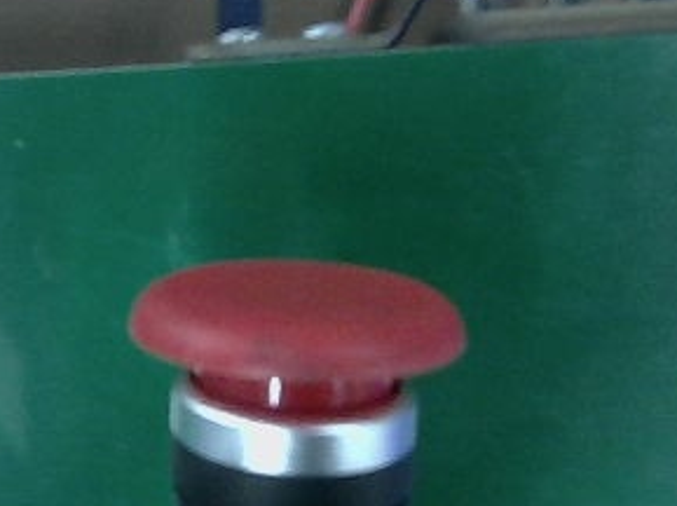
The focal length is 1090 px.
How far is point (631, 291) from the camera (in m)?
0.189
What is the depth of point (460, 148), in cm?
18.4
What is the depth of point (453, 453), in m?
0.192
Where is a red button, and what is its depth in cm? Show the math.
Location: (277, 336)
Endpoints: (134, 338), (464, 338)
Apparent size = 464 - 134 = 330 px
True size ≈ 4.4 cm
Distance from the camera = focal length · true size / apparent size = 1090 · 4.4 / 330 = 14.5 cm
